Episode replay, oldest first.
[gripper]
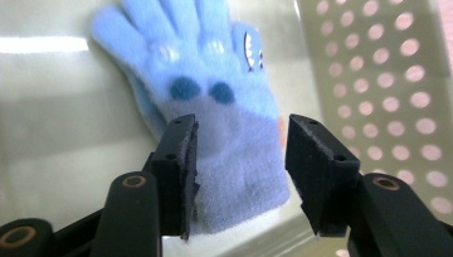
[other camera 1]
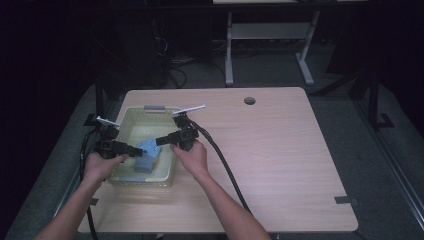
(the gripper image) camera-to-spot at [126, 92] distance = 5.8 inches
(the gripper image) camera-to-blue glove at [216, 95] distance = 4.8 inches
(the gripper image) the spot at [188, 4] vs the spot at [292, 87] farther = the spot at [292, 87]
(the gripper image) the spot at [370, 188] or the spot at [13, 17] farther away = the spot at [13, 17]
